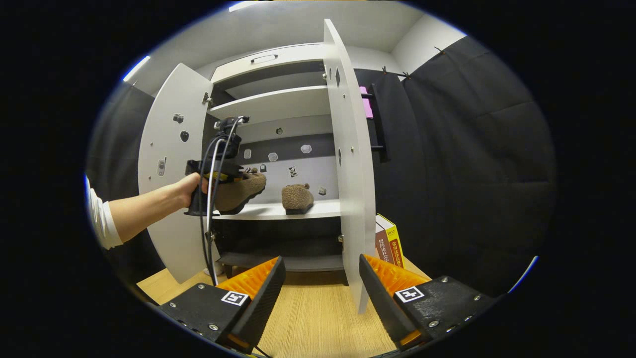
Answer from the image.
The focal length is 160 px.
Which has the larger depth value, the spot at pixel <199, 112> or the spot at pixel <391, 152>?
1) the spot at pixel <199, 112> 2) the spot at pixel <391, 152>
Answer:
2)
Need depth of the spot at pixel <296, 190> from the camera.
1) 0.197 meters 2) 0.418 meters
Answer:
2)
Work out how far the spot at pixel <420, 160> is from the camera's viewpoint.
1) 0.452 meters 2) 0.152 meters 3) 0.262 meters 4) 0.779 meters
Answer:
4)
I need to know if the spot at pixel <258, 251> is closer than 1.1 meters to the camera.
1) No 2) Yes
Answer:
2)
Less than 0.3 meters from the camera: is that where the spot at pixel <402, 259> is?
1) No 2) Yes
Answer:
1)
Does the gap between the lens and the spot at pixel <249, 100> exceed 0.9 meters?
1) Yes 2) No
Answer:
2)
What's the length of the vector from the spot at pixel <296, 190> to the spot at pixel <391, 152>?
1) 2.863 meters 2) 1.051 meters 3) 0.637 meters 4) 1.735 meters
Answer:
3)
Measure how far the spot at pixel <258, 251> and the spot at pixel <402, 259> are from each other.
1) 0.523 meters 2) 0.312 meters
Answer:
1)
